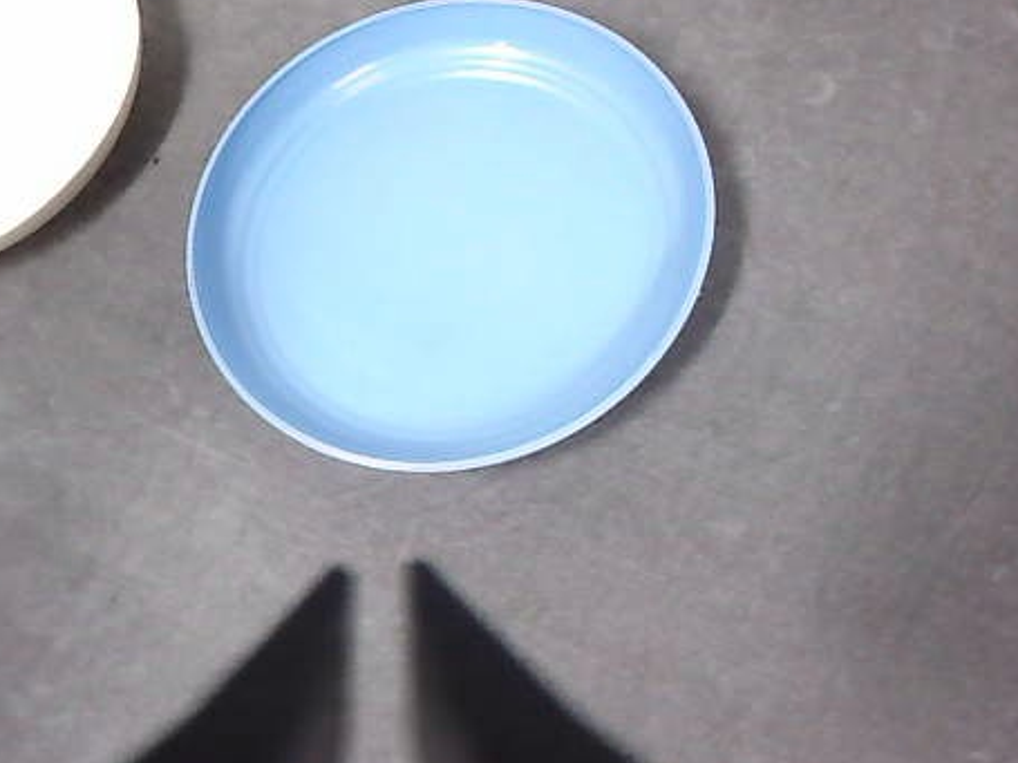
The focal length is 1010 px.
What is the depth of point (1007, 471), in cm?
32.7
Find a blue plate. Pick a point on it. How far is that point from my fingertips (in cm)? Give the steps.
Where the fingertips would meet: at (383, 597), depth ≈ 12.3 cm
Blue plate: at (455, 218), depth ≈ 40.1 cm
Ahead = object depth - fingertip depth = 40.1 - 12.3 = 27.8 cm
Right of the fingertips ≈ 3.1 cm
Down from the fingertips ≈ -8.4 cm
Straight-line distance = √(ahead² + right² + down²) = √(27.8² + 3.1² + (-8.4)²) = 29.2 cm
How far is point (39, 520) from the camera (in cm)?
39.8
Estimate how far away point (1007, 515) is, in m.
0.323
